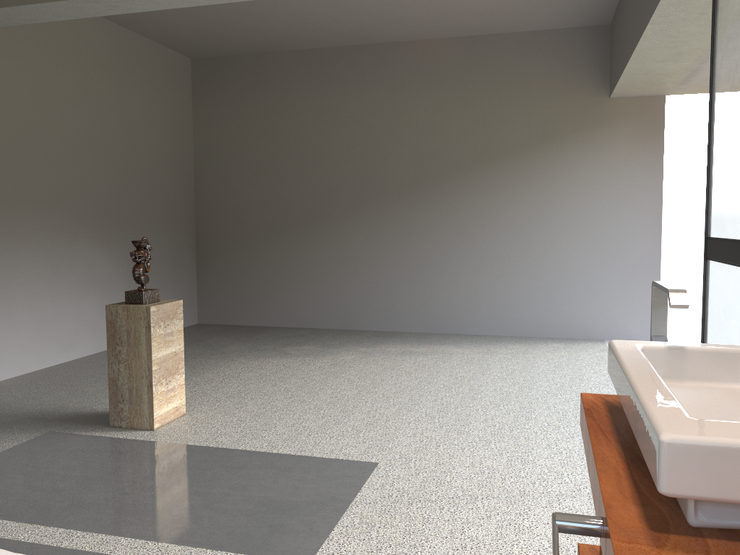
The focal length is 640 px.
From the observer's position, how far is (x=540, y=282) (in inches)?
251

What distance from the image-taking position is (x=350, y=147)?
6779mm

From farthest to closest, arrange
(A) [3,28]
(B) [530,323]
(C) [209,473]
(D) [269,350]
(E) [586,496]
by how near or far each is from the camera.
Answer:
(B) [530,323] → (D) [269,350] → (A) [3,28] → (C) [209,473] → (E) [586,496]

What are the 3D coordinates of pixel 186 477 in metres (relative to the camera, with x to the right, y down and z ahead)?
(-0.83, 0.94, 2.91)

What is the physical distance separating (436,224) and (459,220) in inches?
9.2

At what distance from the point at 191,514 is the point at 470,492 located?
1150 millimetres

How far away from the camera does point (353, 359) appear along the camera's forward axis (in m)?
5.41

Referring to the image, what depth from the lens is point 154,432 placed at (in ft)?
11.6

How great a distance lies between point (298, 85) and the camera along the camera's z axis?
6.88 metres

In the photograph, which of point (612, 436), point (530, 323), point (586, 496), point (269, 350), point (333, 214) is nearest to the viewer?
point (612, 436)

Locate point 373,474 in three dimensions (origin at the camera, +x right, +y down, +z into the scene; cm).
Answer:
(1, 93, 293)

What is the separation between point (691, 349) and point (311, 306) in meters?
5.72

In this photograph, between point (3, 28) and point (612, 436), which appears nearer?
point (612, 436)

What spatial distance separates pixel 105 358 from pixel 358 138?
10.8 feet

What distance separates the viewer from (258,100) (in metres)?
7.01

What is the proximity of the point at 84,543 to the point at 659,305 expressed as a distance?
2098mm

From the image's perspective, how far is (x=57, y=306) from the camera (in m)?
5.27

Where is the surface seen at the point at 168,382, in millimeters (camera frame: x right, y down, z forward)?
(-1162, 642, 3686)

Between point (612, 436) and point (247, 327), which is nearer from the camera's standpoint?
point (612, 436)

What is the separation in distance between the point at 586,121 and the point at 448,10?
5.63 feet

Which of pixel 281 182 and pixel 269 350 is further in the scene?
pixel 281 182

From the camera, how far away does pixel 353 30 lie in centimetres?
619

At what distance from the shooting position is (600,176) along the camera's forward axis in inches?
242
